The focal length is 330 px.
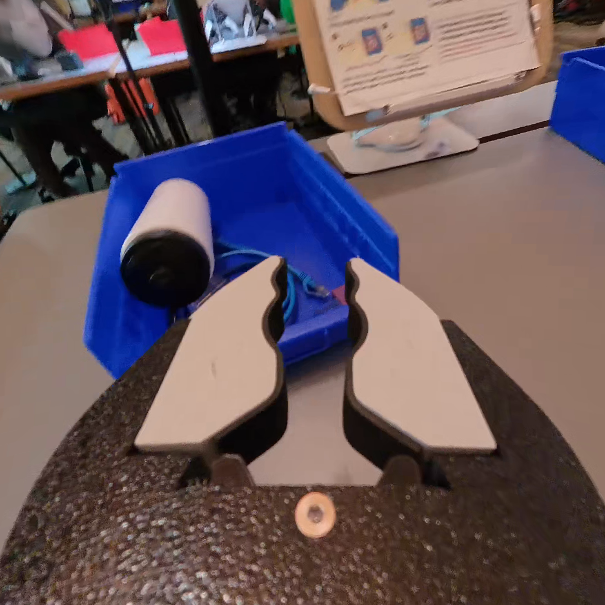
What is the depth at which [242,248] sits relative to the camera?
39.9 centimetres

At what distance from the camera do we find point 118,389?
0.249 ft

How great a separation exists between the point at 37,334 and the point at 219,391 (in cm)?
39.0

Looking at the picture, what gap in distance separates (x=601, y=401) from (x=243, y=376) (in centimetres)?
27.8

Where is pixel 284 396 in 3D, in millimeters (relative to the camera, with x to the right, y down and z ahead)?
(-4, 22, 77)

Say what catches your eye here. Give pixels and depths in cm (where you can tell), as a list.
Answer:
- white stand (437, 143): 52.2 cm
- blue cable (244, 252)
- grey table (520, 279): 31.4 cm

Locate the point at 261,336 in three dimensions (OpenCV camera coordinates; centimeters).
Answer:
(-1.0, 0.9, 8.8)

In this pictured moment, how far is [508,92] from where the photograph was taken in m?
0.424

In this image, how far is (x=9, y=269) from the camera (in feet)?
1.509

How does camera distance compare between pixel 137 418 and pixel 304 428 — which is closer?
pixel 137 418

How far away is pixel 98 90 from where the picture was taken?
146.9 centimetres

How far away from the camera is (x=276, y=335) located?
0.350 ft

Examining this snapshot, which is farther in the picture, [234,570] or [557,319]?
[557,319]

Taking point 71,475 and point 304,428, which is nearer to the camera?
point 71,475

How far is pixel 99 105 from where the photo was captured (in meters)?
1.465

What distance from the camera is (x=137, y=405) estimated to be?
0.072 metres

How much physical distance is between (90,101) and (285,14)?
3.299ft

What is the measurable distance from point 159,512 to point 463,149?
1.945ft
